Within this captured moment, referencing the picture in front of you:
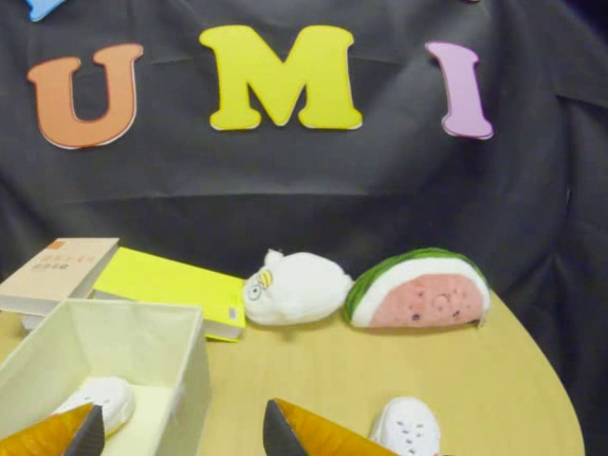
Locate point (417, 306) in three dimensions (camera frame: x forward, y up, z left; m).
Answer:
(0.592, -0.152, -0.218)

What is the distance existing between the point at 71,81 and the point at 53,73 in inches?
2.69

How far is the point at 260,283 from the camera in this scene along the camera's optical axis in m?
0.604

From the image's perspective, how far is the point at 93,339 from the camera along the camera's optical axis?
368 mm

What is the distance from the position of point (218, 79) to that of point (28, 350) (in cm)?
74.3

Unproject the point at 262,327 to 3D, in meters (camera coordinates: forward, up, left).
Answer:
(0.603, -0.209, 0.070)

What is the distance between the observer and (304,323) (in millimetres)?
627

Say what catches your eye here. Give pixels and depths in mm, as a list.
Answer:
- pale fabric storage box (173, 350): 386 mm
- yellow book (178, 288): 563 mm
- tan book (56, 274): 477 mm
- watermelon plush (419, 290): 583 mm
- white plush toy (295, 288): 581 mm

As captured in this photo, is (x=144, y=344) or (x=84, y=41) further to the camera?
(x=84, y=41)

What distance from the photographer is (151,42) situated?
26.10 inches

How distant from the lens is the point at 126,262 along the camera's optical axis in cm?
57.8

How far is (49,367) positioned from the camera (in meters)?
0.291

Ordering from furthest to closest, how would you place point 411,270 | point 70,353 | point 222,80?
1. point 222,80
2. point 411,270
3. point 70,353

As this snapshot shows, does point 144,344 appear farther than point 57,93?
No

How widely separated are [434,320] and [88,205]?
2.859 ft

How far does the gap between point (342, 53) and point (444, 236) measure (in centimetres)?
60.3

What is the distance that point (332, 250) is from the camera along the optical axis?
899 millimetres

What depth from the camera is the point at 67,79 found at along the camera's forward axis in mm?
642
